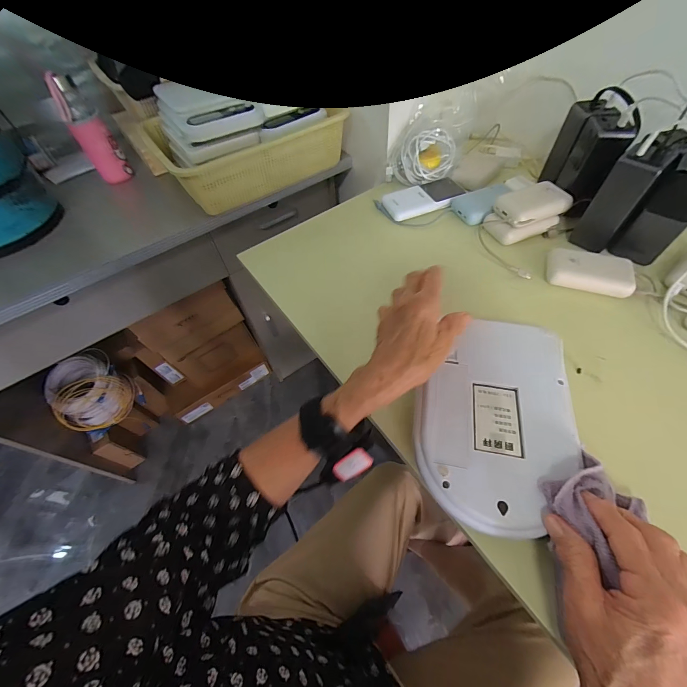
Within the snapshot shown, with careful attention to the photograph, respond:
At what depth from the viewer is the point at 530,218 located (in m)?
0.478

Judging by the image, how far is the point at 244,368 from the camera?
123.3 cm

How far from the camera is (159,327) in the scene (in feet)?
2.703

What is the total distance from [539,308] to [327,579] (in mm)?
496

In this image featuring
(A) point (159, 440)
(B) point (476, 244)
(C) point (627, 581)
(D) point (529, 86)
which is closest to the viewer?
(C) point (627, 581)

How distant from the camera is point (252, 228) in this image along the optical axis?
28.73 inches

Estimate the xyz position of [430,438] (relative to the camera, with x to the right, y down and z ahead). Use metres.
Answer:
(0.085, 0.092, 0.308)

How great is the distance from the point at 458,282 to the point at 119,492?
56.61 inches

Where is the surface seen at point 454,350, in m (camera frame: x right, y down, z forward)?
(0.127, 0.008, 0.361)

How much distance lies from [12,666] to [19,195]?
0.709 metres

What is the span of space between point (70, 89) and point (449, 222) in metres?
0.733

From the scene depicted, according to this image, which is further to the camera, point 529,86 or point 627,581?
point 529,86

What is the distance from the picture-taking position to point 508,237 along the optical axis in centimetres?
49.0

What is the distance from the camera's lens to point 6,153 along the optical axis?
0.530 m

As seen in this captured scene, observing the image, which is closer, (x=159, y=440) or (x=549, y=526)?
(x=549, y=526)

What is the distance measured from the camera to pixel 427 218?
1.810 feet

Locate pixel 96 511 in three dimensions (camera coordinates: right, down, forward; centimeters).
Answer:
(-94.9, 64.8, 121.9)

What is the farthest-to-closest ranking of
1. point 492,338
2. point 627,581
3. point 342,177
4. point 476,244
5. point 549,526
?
point 342,177 > point 476,244 > point 492,338 > point 549,526 > point 627,581

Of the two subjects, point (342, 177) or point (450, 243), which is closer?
point (450, 243)

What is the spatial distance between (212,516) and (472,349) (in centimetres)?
30.8

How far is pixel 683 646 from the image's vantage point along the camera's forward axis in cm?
18.7

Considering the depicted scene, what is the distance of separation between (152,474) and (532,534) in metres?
1.303

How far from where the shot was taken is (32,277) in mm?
596
